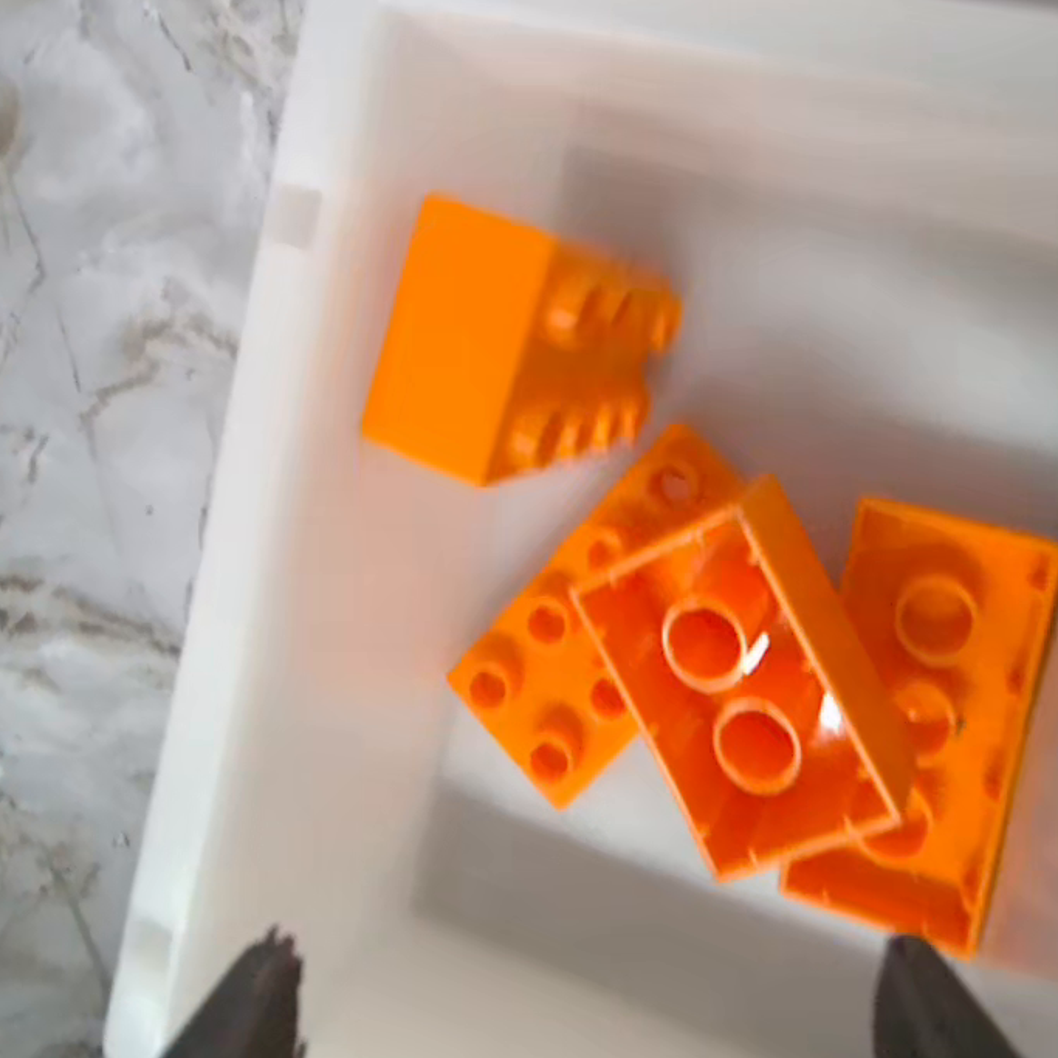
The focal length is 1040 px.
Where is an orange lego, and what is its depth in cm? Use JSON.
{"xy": [522, 330], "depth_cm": 13.1}
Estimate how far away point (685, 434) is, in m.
0.18
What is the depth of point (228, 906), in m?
0.14
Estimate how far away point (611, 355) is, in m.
0.16
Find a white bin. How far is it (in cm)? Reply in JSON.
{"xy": [1049, 261], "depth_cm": 16.9}
